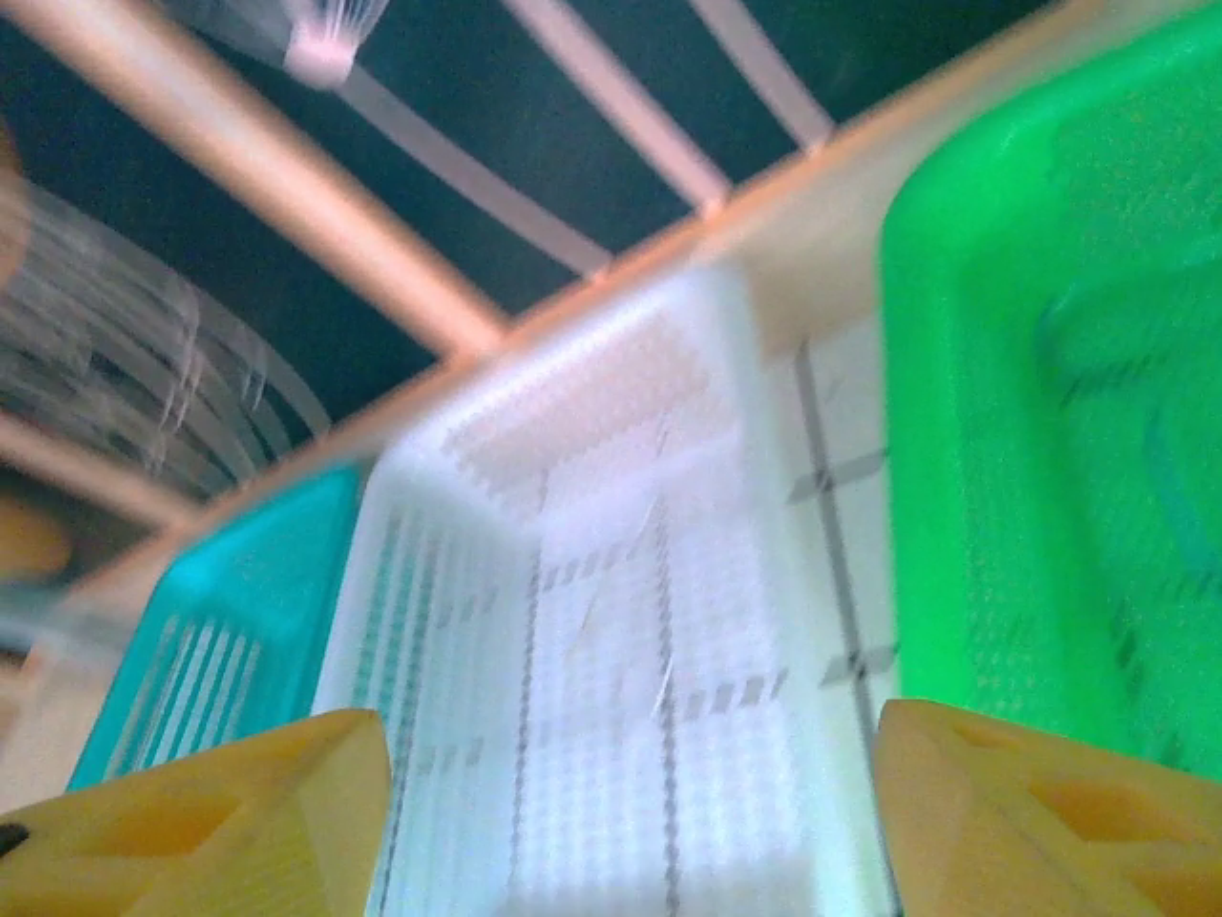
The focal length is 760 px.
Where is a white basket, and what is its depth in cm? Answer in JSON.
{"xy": [575, 644], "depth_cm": 43.5}
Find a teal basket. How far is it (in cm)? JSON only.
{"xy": [222, 660], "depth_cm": 61.2}
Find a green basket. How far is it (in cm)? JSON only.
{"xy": [1054, 239], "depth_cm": 32.6}
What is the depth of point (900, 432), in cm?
26.3
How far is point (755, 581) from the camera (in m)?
0.38
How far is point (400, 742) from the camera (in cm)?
42.5
